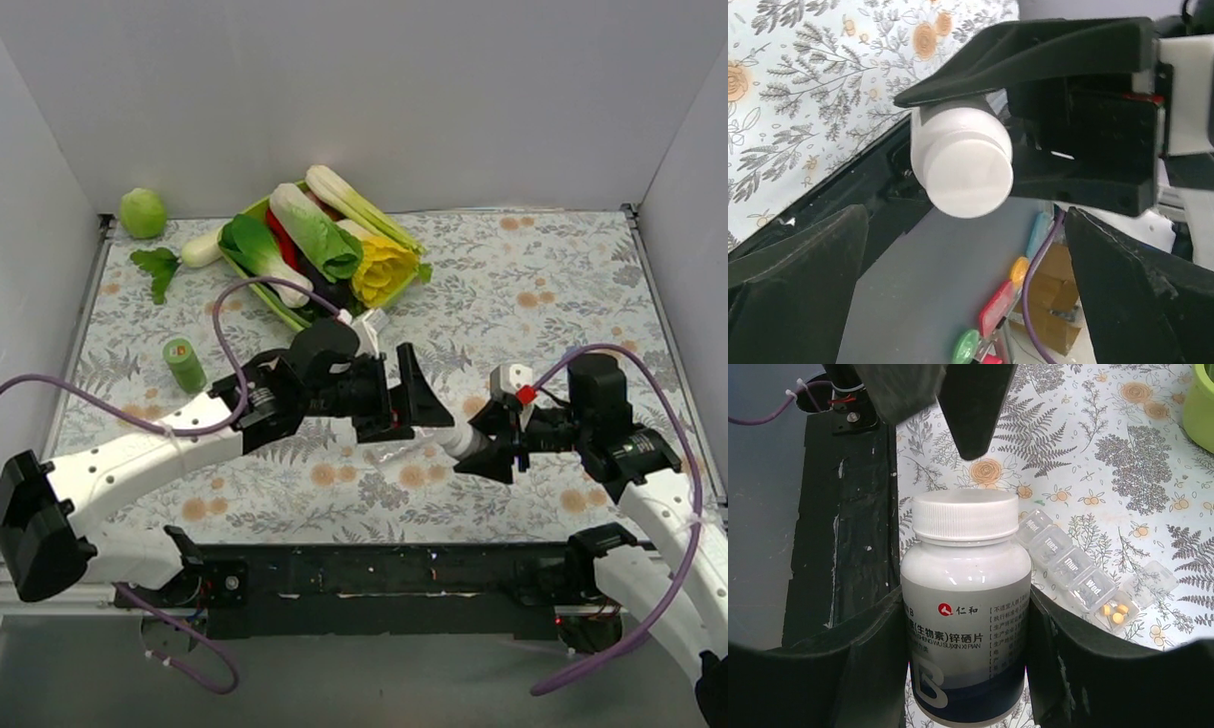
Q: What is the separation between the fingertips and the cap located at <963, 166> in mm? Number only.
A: 23
